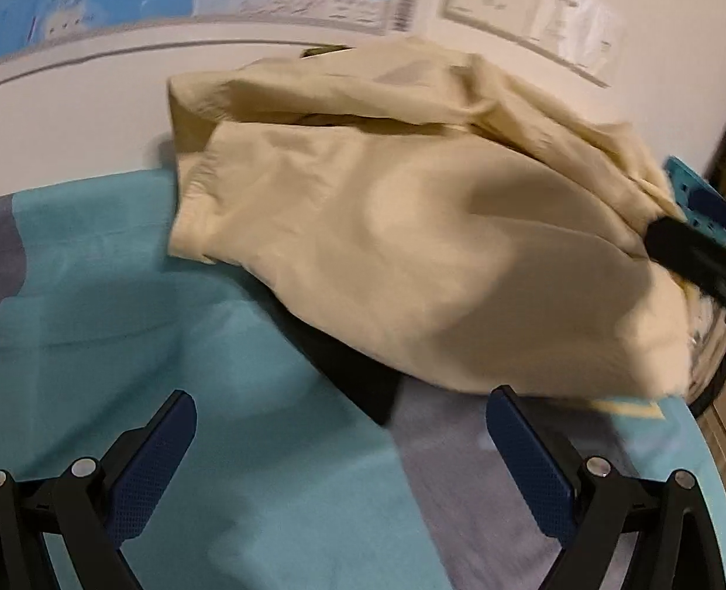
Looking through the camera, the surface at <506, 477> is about 7 in away.
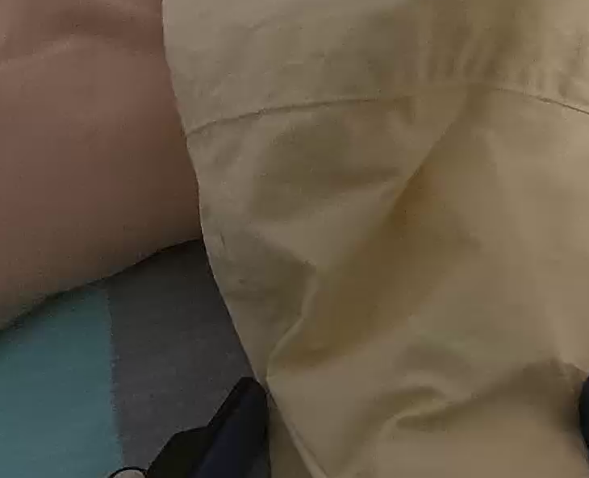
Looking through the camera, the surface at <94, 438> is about 5 in away.
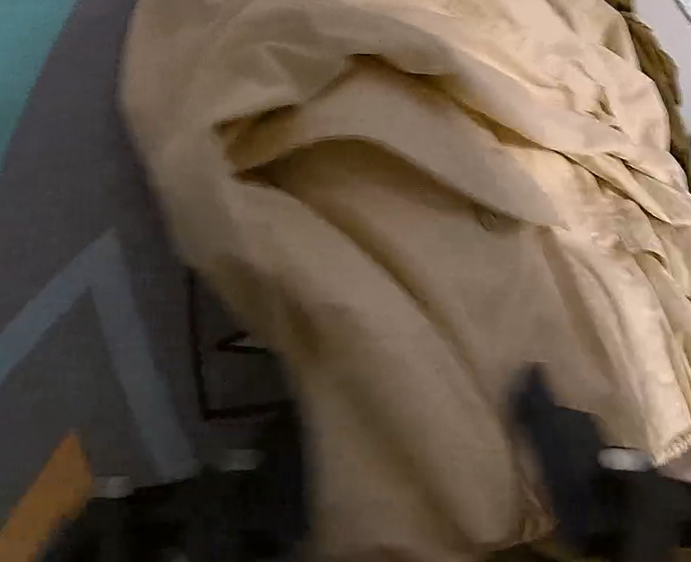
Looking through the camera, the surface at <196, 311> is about 5 in away.
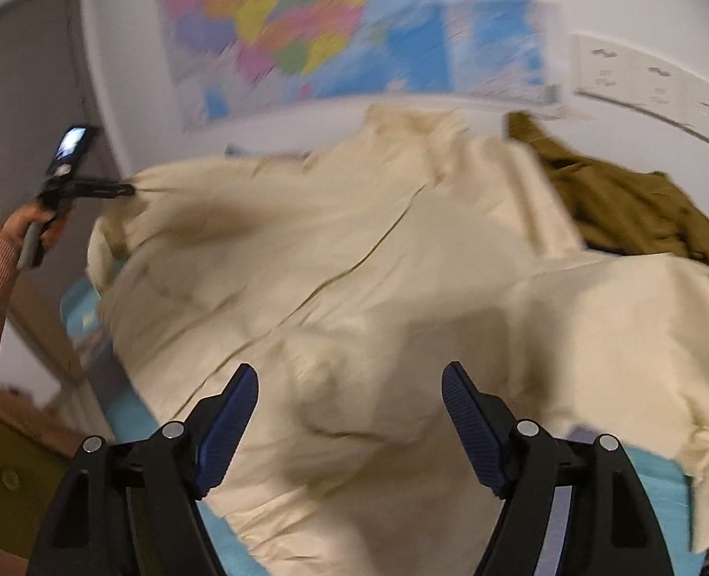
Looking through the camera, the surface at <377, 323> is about 9 in away.
